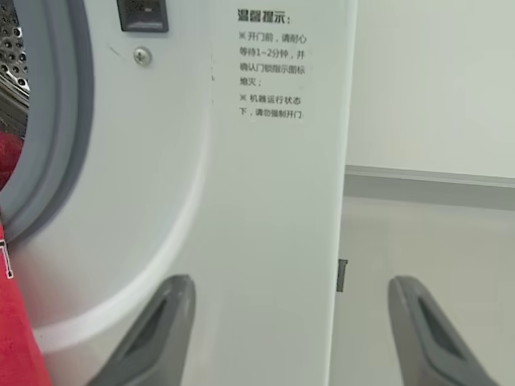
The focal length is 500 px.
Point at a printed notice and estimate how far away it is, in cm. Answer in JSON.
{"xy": [274, 55], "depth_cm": 20.1}
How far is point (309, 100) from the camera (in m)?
0.211
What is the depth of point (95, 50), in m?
0.228
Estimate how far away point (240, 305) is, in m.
0.289
